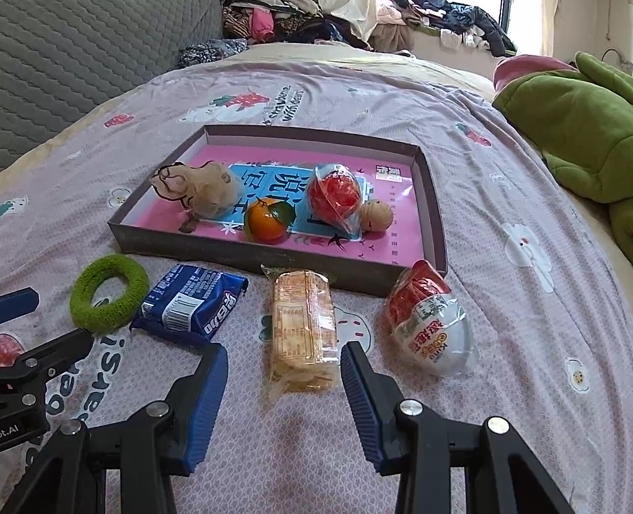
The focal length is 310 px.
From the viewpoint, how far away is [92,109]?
644mm

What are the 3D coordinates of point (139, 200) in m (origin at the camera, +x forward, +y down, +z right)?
(0.277, -0.062, -0.184)

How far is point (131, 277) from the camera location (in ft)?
0.682

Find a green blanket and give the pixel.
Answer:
(606, 139)

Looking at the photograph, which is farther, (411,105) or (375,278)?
(411,105)

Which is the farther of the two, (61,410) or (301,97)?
(301,97)

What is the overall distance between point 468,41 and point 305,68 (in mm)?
2208

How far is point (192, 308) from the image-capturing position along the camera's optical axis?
0.177 meters

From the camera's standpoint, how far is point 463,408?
162 millimetres

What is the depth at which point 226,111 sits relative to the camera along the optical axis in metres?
0.487

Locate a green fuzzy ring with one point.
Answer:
[109, 292]

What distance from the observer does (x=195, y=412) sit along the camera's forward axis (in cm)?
7.2

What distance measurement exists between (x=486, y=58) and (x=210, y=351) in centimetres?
301.0

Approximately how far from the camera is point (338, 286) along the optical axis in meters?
0.233

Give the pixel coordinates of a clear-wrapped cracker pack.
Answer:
[302,329]

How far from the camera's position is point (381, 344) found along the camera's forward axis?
0.195 m

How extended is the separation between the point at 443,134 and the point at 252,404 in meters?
0.499

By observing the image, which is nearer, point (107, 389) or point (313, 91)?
point (107, 389)

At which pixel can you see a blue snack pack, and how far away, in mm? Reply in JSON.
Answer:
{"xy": [191, 302], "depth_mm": 183}

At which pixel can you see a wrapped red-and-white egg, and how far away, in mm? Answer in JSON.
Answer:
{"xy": [430, 322], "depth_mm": 163}

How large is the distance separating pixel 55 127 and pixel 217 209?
2.352 feet

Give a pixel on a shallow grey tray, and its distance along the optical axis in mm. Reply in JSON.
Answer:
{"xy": [433, 203], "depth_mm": 279}

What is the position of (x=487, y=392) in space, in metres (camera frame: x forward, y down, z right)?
(0.168, 0.089, 0.119)
